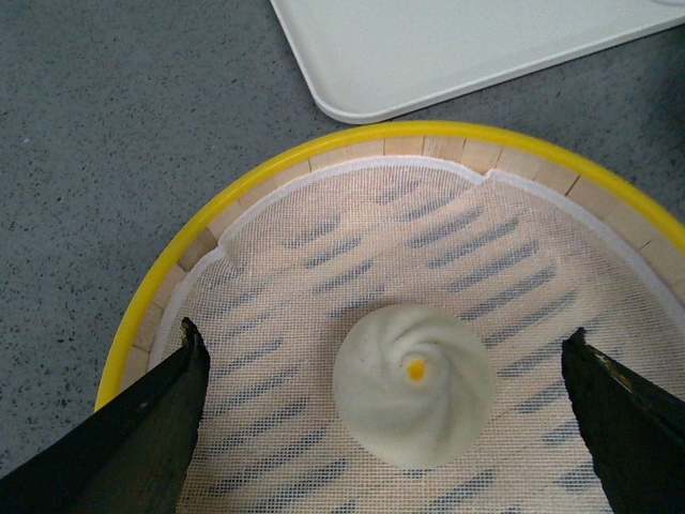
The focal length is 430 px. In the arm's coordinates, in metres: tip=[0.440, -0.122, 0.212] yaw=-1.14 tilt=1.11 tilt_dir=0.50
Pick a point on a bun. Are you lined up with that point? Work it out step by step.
Bun: at (414, 383)
Spot straight below the gripper: (384, 402)
Offset right in the picture ≈ 0.010 m
Offset up in the picture ≈ 0.005 m
Picture right, in the arm's axes = (cos(yaw), sin(yaw)) = (cos(-1.14), sin(-1.14)) = (0.418, -0.909)
Picture up, in the arm's axes = (-sin(yaw), cos(yaw)) = (0.909, 0.418)
Move = offset right * picture right + offset up * picture up = 0.010 * (0.418, -0.909) + 0.005 * (0.909, 0.418) = (0.009, -0.007) m
Target = tip + move = (0.440, -0.122) + (0.009, -0.007) = (0.449, -0.129) m
Length of the move = sqrt(0.009^2 + (-0.007)^2) = 0.011 m
Lined up (within 0.02 m)? 0.011 < 0.02, so yes
